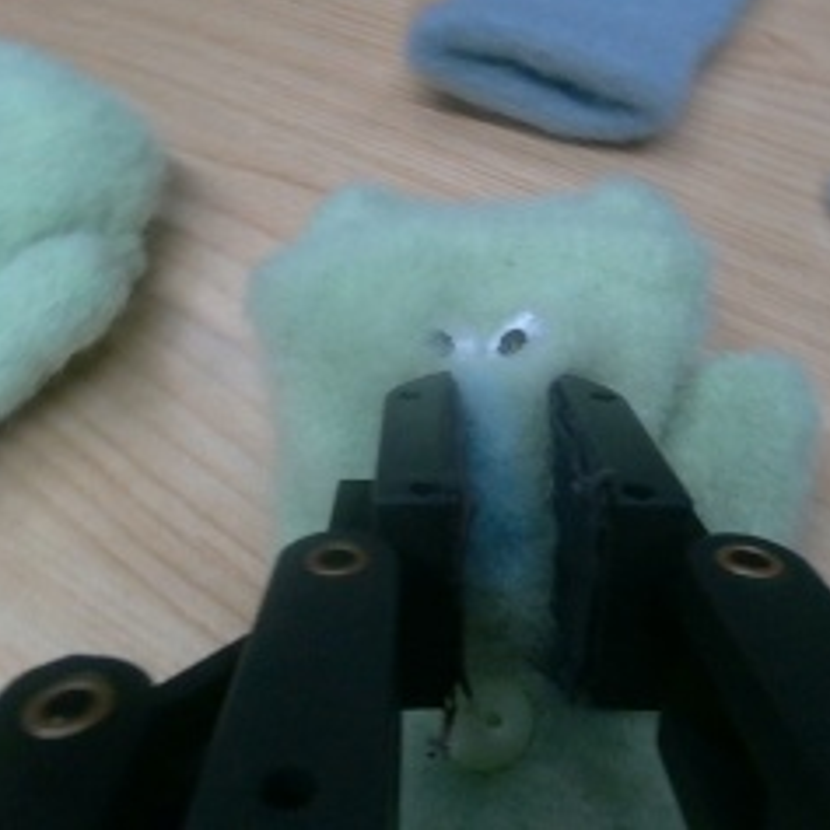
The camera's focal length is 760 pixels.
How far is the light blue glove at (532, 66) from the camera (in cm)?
15.3
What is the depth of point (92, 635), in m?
0.109
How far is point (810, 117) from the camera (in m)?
0.161
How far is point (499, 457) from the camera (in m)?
0.091
